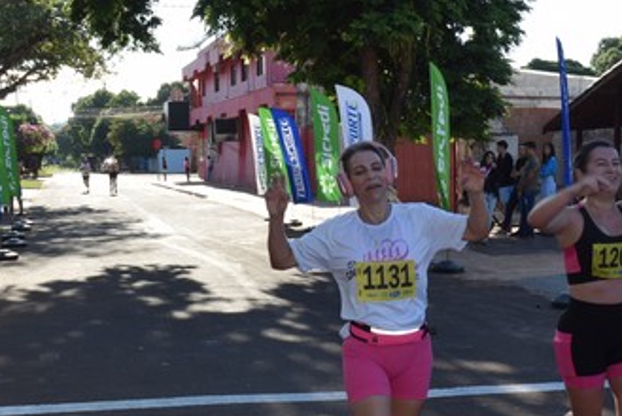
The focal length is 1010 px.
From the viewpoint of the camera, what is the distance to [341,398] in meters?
7.60

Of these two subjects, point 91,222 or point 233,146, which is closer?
point 91,222

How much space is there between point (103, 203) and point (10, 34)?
7.74 metres

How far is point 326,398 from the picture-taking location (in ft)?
25.0

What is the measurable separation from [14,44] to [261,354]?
36410mm

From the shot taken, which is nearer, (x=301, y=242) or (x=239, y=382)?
(x=301, y=242)

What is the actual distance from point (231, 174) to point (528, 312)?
4570cm

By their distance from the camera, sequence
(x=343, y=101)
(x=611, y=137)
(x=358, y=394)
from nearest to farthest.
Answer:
(x=358, y=394)
(x=343, y=101)
(x=611, y=137)

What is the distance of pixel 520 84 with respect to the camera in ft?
131

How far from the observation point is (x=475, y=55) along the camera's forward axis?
21.5 meters

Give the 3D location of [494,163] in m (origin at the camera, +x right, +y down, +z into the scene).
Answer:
(4.11, -0.98, 22.68)

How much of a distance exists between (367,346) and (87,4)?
58.3 feet

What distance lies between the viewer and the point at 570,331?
4.88m

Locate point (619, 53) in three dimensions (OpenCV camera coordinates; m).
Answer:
(23.09, -11.48, 76.18)

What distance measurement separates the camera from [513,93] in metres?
39.1

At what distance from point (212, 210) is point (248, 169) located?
17.7m

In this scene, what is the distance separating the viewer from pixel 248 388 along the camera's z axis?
7.96 m

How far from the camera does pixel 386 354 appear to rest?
4232mm

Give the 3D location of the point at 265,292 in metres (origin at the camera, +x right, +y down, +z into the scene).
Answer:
(-0.63, 1.19, 14.20)

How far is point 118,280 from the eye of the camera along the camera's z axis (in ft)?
51.1

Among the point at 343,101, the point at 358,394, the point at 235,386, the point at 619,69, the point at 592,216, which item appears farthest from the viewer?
the point at 619,69

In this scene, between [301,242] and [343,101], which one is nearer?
[301,242]

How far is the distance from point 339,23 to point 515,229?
6879 millimetres
